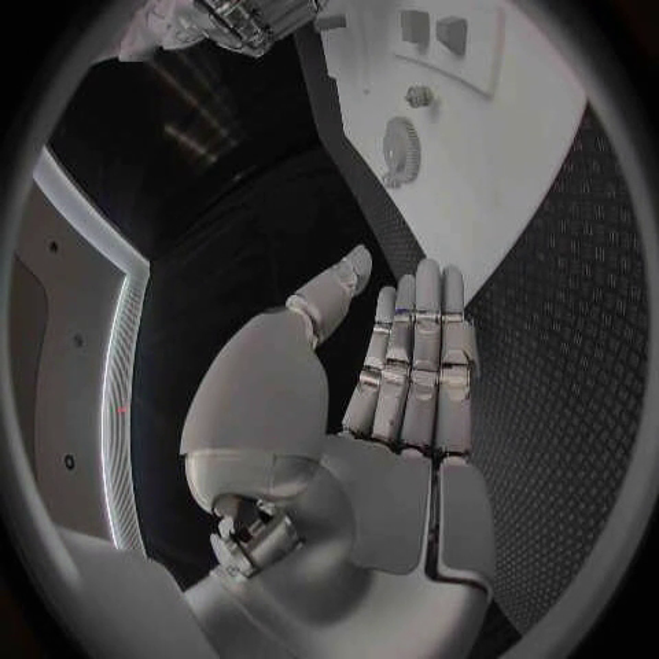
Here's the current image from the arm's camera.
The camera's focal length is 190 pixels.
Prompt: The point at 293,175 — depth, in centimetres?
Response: 127.2 centimetres

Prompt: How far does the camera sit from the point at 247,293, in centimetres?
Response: 106.1 centimetres

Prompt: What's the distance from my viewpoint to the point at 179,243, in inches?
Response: 53.4 inches

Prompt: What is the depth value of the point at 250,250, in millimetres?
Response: 1141 millimetres

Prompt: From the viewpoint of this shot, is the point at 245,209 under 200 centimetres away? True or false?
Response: True

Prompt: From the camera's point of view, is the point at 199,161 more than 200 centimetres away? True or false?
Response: False

